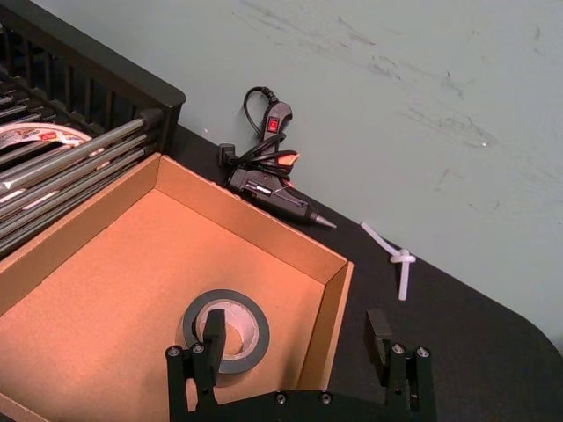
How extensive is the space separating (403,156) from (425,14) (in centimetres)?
12.8

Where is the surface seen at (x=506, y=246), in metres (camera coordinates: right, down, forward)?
(0.243, 0.033, 0.375)

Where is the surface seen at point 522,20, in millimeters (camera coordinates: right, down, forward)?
(186, -152, 267)

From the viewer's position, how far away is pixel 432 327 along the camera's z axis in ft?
1.14

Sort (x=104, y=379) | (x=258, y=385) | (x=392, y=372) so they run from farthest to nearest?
1. (x=258, y=385)
2. (x=104, y=379)
3. (x=392, y=372)

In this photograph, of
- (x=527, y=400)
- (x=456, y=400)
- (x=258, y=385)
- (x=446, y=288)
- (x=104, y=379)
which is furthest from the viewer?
(x=446, y=288)

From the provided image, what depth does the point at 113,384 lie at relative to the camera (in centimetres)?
20.6

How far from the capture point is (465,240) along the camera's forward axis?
387 millimetres

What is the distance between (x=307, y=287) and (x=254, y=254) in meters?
0.06

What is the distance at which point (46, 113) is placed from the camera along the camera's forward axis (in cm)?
32.6

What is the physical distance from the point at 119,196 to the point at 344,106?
0.23 metres

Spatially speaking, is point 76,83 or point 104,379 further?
point 76,83

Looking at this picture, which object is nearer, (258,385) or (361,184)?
(258,385)

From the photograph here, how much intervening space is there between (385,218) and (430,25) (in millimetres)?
200

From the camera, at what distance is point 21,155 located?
285mm

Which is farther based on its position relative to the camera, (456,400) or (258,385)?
(456,400)

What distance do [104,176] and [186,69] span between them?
7.32 inches

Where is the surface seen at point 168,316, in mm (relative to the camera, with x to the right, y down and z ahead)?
(-83, 72, 249)

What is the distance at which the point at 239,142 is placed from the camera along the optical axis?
41.3 centimetres

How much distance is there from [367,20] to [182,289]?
27.6 cm

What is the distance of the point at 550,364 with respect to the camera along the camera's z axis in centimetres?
38.0

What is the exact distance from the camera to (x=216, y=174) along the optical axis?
38.5cm

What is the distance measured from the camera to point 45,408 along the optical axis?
18.7 cm
